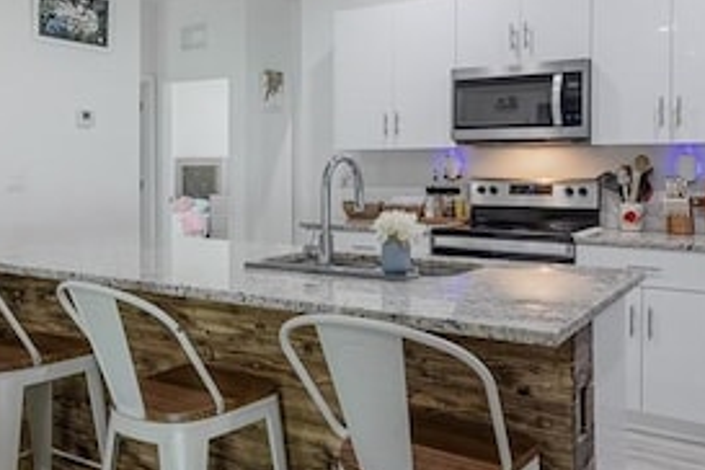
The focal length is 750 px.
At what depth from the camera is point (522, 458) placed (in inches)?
64.3

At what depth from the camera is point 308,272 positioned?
229 cm

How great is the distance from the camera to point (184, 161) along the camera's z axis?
295 inches

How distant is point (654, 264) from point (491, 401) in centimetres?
242

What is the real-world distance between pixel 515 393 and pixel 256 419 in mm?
676

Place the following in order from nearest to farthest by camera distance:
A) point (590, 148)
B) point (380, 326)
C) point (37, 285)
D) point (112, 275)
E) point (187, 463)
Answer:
point (380, 326), point (187, 463), point (112, 275), point (37, 285), point (590, 148)

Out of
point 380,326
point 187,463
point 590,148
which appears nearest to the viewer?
point 380,326

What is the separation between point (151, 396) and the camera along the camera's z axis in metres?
1.92

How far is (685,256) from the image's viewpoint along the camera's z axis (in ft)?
11.4

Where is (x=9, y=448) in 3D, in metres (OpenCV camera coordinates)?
(-1.02, 0.62, 2.23)

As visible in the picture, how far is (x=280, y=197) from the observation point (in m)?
6.56

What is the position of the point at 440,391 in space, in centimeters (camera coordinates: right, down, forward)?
(21, 38, 190)

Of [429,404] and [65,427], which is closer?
[429,404]

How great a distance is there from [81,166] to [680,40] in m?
3.61

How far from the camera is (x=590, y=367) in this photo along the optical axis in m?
1.85

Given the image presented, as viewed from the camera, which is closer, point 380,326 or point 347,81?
point 380,326

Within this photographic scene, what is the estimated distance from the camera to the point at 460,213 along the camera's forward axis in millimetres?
4591

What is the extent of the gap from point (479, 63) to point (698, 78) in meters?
1.14

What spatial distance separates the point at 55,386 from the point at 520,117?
2676mm

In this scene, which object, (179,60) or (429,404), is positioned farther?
(179,60)

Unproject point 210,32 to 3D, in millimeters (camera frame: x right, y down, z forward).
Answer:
(-1298, -1855, 6601)

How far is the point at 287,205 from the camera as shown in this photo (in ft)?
21.4

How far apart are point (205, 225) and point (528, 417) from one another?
228 inches
